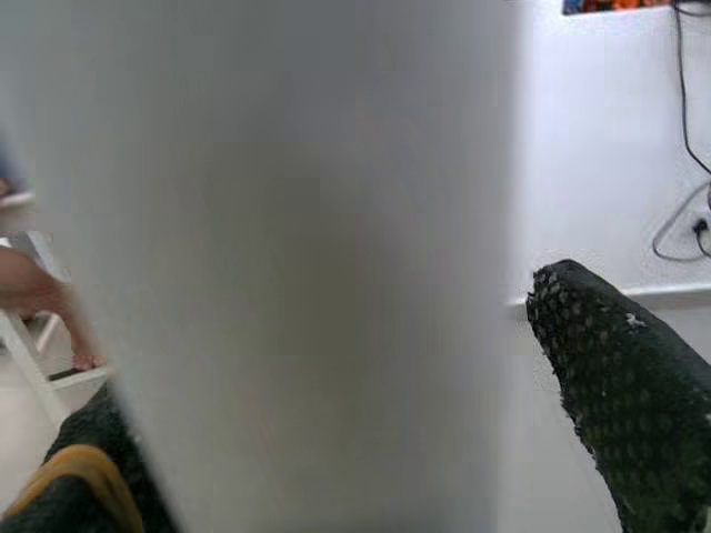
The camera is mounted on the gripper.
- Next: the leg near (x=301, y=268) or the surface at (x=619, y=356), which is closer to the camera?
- the leg near (x=301, y=268)
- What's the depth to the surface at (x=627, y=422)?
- roughly 2.6 in
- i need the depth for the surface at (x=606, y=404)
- roughly 2.8 in
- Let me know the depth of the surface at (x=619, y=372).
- roughly 2.7 in
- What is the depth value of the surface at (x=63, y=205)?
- roughly 2.0 in
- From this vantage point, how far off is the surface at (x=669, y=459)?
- roughly 2.4 in
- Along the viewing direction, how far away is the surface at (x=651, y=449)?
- roughly 2.5 in
